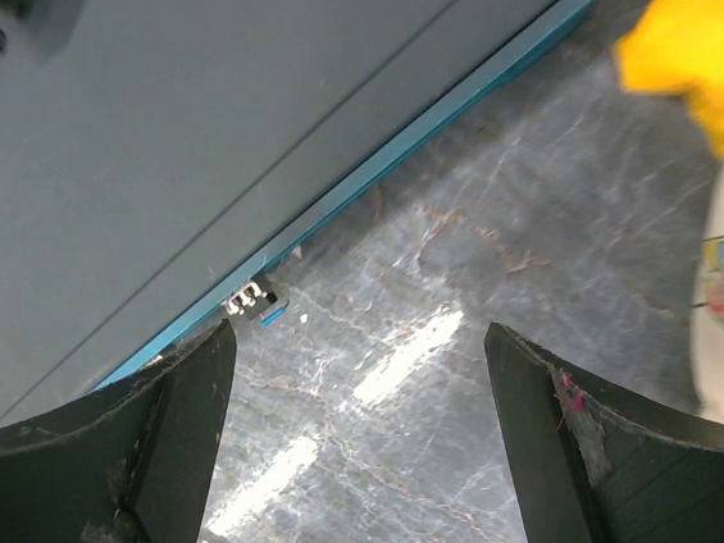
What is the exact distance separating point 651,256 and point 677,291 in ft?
0.048

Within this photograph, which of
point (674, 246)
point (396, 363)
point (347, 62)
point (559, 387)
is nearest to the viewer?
point (559, 387)

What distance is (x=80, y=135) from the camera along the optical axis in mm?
167

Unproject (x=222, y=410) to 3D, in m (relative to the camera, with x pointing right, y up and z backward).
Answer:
(-0.038, -0.038, -0.136)

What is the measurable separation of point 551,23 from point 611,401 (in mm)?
87

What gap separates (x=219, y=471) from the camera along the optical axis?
0.832 feet

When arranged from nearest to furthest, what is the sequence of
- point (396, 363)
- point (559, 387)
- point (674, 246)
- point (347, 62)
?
point (559, 387) → point (347, 62) → point (674, 246) → point (396, 363)

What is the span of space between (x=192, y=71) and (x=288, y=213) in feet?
0.167

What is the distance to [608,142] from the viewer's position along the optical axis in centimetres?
15.9

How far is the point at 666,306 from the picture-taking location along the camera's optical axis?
16.7 centimetres

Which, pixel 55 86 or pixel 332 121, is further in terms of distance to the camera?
pixel 55 86

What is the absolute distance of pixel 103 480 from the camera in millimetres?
76

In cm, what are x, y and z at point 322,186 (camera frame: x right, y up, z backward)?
(-1.1, 2.5, -14.6)

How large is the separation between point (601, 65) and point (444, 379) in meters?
0.124

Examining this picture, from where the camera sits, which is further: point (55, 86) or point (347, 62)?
point (55, 86)

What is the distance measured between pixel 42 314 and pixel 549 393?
0.614 feet

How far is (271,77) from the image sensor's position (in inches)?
5.58

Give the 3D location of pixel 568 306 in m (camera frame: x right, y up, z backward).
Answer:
(0.074, -0.013, -0.177)

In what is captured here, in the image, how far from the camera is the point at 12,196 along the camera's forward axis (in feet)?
0.601

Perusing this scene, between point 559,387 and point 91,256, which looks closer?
point 559,387

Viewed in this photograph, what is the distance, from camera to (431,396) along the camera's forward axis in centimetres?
20.4

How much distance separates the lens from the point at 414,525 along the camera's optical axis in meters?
0.225

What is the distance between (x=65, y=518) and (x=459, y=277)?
146 millimetres
